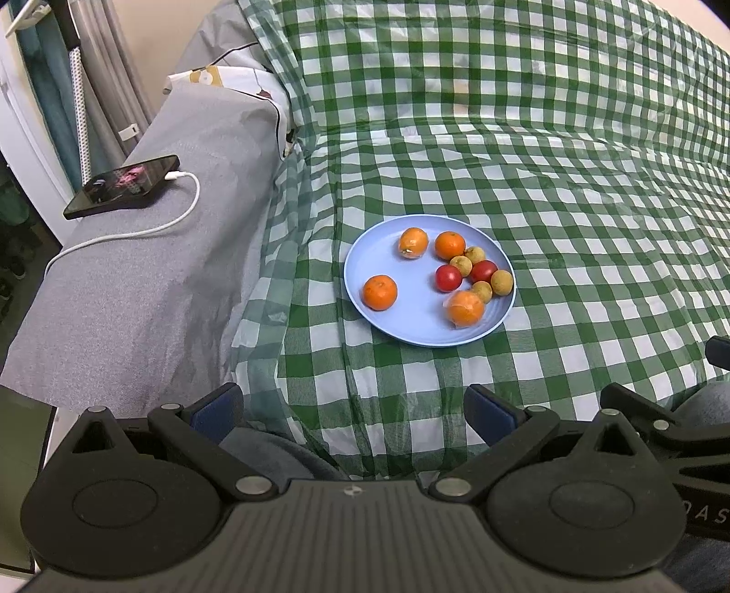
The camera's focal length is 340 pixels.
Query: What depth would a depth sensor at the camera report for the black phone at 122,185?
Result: Roughly 284 millimeters.
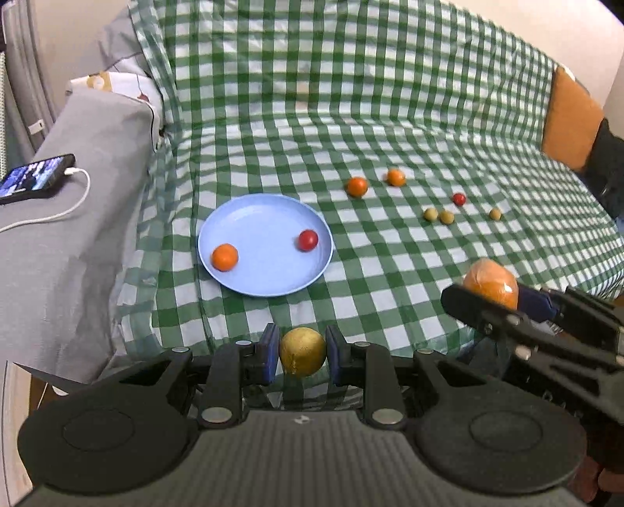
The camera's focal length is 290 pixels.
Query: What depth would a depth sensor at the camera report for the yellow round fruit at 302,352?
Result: Roughly 124 millimeters.
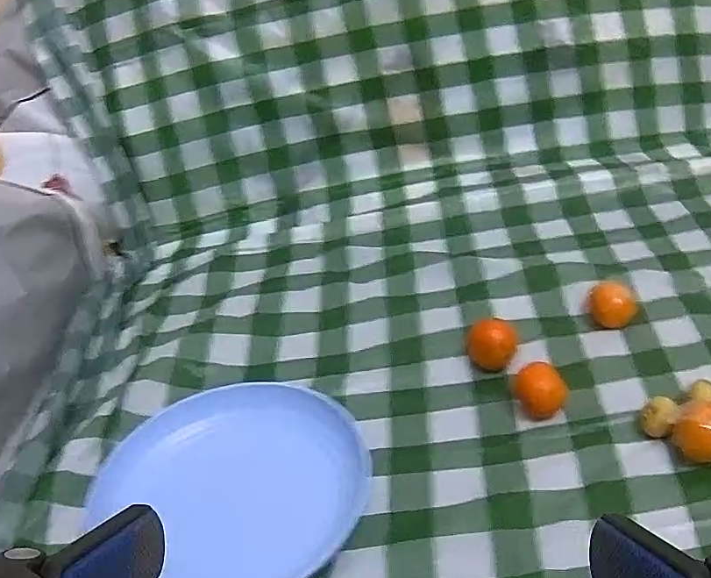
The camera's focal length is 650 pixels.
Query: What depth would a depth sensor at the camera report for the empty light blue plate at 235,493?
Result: Roughly 416 millimeters.
